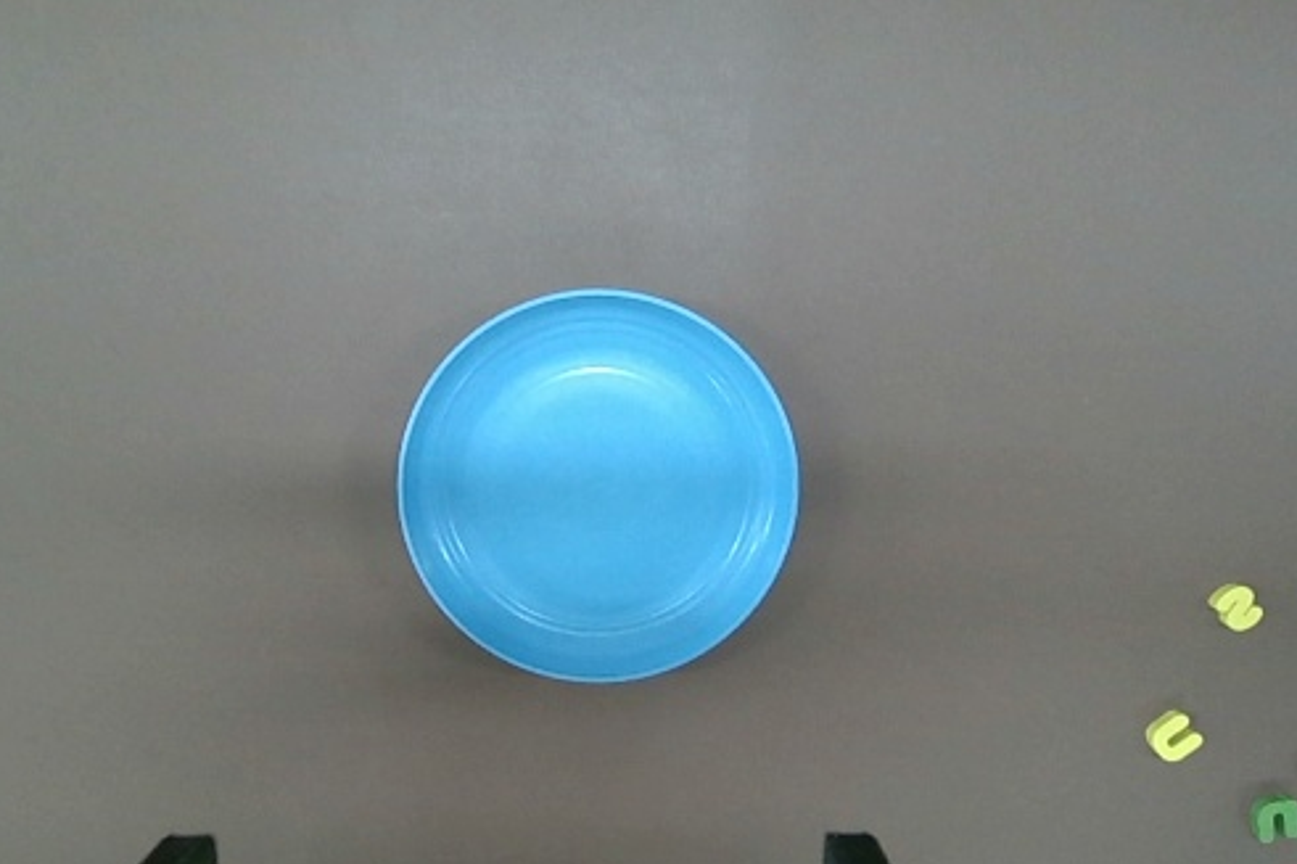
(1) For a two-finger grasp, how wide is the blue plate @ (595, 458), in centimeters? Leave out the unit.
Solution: 19.5
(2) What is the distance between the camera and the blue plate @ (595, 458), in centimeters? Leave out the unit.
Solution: 52.2
